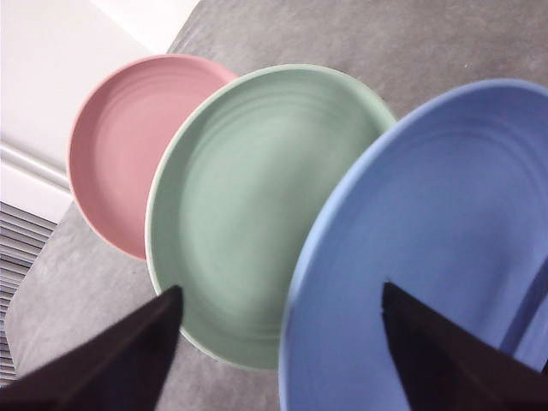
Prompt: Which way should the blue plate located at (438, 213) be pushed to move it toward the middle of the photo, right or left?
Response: Left.

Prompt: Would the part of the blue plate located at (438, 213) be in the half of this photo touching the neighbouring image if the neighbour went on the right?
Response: Yes.

